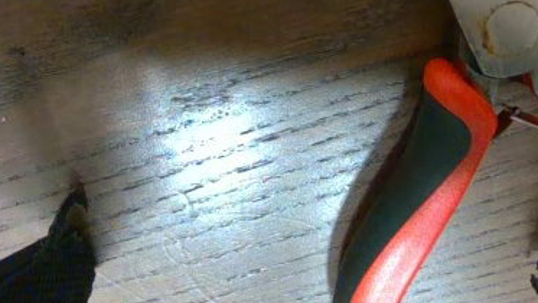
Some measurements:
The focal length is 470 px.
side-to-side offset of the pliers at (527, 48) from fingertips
31 mm to the right to line up with the pliers at (527, 48).
